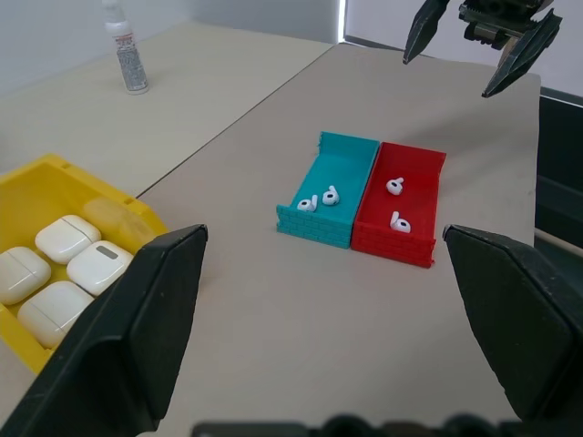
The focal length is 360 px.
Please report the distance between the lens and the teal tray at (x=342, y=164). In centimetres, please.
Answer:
41cm, roughly.
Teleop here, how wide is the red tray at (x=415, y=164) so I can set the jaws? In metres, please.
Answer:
About 0.07m, judging by the image.
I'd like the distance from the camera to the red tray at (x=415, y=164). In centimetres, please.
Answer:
39cm or so.
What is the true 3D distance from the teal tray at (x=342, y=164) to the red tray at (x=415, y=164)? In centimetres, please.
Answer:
Close to 8cm.
